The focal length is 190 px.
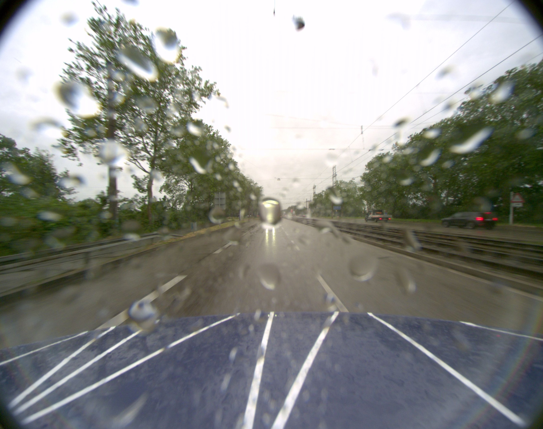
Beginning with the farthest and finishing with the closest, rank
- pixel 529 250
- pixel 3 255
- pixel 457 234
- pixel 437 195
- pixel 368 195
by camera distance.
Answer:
pixel 368 195
pixel 437 195
pixel 457 234
pixel 3 255
pixel 529 250

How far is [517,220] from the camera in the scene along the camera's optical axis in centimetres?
2176

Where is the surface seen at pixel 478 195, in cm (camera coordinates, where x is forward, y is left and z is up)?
(2627, -2835, 287)

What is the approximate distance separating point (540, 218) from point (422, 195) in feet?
66.2

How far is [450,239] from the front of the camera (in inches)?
362

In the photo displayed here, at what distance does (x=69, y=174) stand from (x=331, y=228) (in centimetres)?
2335

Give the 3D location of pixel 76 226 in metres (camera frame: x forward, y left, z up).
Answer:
(9.93, 10.18, -0.50)

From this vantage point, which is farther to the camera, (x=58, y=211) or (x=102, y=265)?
(x=58, y=211)

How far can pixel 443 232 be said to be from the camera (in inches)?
480

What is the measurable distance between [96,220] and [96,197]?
2.09m

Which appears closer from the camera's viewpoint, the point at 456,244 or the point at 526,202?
the point at 456,244

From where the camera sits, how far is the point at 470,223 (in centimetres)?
1794

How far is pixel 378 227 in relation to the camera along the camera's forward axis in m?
18.2

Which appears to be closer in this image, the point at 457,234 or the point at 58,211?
the point at 58,211

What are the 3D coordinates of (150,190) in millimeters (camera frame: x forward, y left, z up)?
(17037, 10912, 2300)

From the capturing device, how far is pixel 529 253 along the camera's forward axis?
20.9 feet

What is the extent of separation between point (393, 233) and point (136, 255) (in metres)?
14.1

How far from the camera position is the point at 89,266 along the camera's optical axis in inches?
258

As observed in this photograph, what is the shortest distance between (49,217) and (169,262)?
705 centimetres

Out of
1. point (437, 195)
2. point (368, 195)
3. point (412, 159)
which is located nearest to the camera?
point (412, 159)

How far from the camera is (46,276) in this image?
542 cm

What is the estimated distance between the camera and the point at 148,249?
976 centimetres

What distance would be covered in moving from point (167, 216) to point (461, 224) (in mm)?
30251
